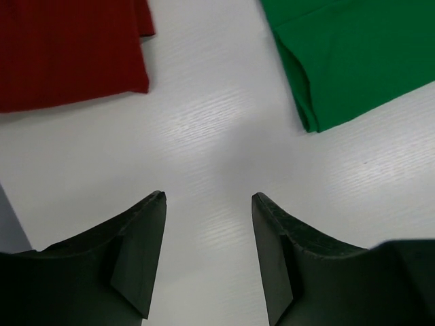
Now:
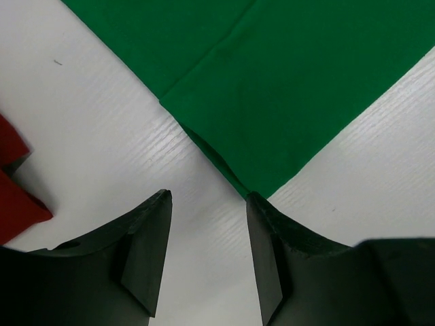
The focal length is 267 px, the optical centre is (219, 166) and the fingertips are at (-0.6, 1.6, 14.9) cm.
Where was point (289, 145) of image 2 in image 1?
[355, 94]
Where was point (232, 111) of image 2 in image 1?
[324, 53]
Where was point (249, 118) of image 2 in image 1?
[333, 63]
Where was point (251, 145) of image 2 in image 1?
[328, 83]
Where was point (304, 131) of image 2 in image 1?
[369, 88]
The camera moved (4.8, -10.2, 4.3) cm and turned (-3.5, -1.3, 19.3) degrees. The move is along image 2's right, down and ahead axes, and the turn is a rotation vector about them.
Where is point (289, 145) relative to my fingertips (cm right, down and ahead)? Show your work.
Match in image 1: (355, 94)
Lens distortion: small
With the camera's turn undone = (355, 94) rotated by (3.5, 1.3, -19.3) degrees = (330, 32)
Shift in y = 32 - 145 = -113 px
Pixels from centre = 32 - 166 = -134 px
Depth = (focal length * move down - pixels from centre * move ahead) / shift = (267 * (-10.2) - (-134) * 4.3) / (-113) = (-2723.4 - (-576.2)) / (-113) = -2147.2 / (-113) = 19.0 cm
Right of the camera = (x - centre x) * depth / focal length = (289 - 219) * 19.0 / 267 = 5.0 cm
Down from the camera = (y - centre y) * depth / focal length = (145 - 166) * 19.0 / 267 = -1.5 cm
From the fingertips = (right, down, depth) - fingertips = (5.0, -1.5, 19.0) - (-0.6, 1.6, 14.9) = (5.6, -3.1, 4.1) cm
Between the fingers? no
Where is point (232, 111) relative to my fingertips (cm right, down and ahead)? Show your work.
Match in image 1: (324, 53)
Lens distortion: small
With the camera's turn undone = (324, 53) rotated by (3.5, 1.3, -19.3) degrees = (287, 2)
Shift in y = 2 - 111 = -109 px
Pixels from centre = 2 - 166 = -164 px
Depth = (focal length * move down - pixels from centre * move ahead) / shift = (267 * (-10.2) - (-164) * 4.3) / (-109) = (-2723.4 - (-705.2)) / (-109) = -2018.2 / (-109) = 18.5 cm
Right of the camera = (x - centre x) * depth / focal length = (232 - 219) * 18.5 / 267 = 0.9 cm
Down from the camera = (y - centre y) * depth / focal length = (111 - 166) * 18.5 / 267 = -3.8 cm
From the fingertips = (right, down, depth) - fingertips = (0.9, -3.8, 18.5) - (-0.6, 1.6, 14.9) = (1.5, -5.4, 3.6) cm
Between the fingers? no
